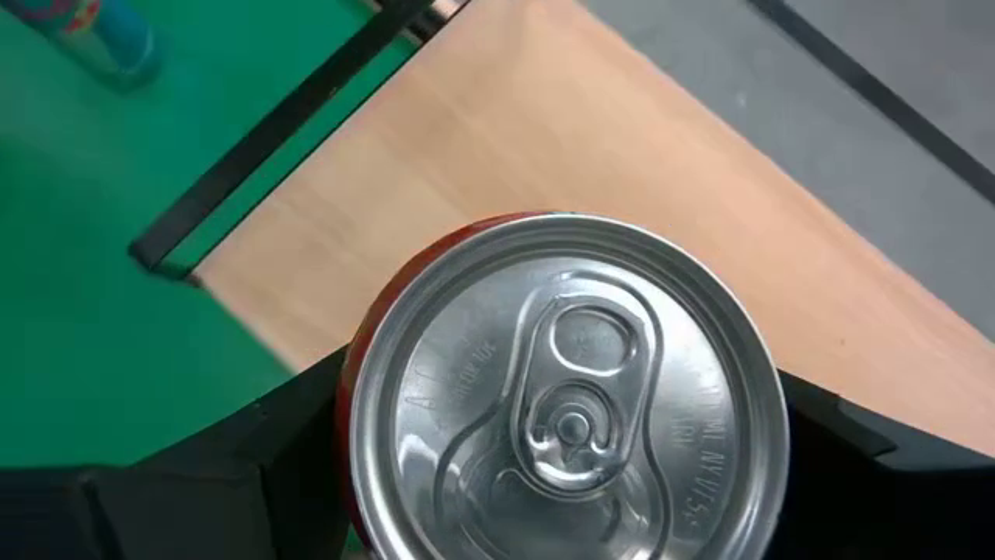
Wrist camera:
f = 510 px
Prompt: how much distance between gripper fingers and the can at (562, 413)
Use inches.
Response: about 1.8 inches

